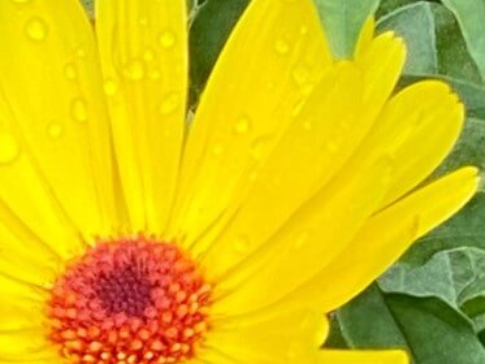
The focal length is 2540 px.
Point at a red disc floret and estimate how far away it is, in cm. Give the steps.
Position in the image: (129, 308)
Edges: (50, 328), (209, 287)
Span in pixels = sqrt((209 - 50)^2 + (328 - 287)^2) = 164 px
Actual span: about 1.6 cm
Depth = focal length * actual span / span in pixels = 2540 * 1.6 / 164 = 24.8 cm
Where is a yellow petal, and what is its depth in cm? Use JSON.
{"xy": [143, 74], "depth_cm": 24.3}
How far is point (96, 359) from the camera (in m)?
0.241
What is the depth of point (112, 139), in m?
0.249
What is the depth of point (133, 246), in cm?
25.6
